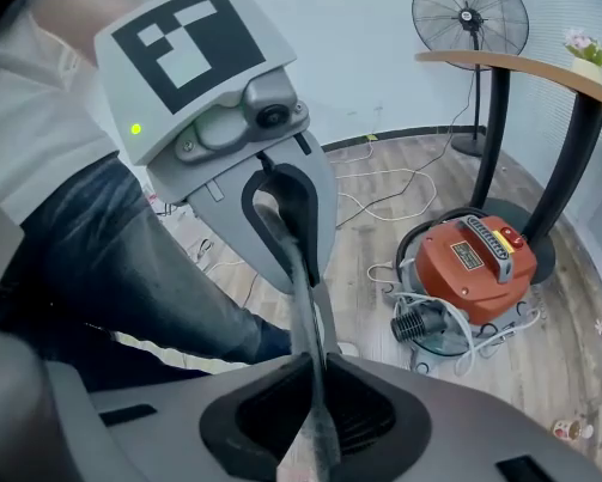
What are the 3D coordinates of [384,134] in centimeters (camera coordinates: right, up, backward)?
(81.9, 111.0, -161.6)

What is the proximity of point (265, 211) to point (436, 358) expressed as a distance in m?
0.640

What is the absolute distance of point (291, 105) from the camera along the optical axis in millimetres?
85

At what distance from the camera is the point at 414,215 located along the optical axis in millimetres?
885

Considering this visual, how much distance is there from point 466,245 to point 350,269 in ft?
1.930

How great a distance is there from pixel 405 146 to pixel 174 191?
6.202 ft

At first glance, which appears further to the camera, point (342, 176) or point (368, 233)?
point (342, 176)

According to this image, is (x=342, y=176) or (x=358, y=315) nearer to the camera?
(x=358, y=315)

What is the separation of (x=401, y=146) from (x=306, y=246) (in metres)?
1.838

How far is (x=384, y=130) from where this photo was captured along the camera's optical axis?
160.5 cm

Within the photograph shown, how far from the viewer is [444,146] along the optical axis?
1251mm

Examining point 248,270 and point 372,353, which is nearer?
point 372,353

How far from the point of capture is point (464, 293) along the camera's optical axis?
0.214 m

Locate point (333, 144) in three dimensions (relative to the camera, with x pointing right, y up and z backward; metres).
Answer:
(0.324, 1.038, -1.814)

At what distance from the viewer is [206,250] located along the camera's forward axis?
1451mm

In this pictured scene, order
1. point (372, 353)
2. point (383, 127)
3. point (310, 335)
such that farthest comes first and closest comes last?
point (383, 127) > point (372, 353) > point (310, 335)

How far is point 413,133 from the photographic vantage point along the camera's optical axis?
1524 mm

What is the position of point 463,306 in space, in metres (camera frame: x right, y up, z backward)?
(0.269, -0.102, -0.216)

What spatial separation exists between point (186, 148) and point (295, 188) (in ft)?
0.239

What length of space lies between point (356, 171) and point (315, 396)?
5.005ft

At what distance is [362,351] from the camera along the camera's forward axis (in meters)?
0.572

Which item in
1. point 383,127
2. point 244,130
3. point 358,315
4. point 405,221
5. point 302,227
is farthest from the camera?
point 383,127

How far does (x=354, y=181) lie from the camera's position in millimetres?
1306
